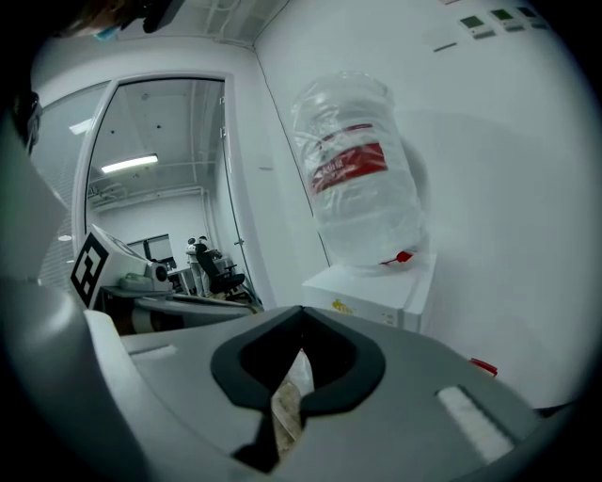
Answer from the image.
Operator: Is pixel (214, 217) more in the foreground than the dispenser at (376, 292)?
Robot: Nope.
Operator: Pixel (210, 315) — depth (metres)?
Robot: The camera is 0.087 metres from pixel (210, 315).
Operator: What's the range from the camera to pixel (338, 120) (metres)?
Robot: Its depth is about 0.220 metres.
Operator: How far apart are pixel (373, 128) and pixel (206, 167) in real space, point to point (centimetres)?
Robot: Estimated: 415.8 centimetres.
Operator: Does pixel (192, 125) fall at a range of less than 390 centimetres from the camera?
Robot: Yep.
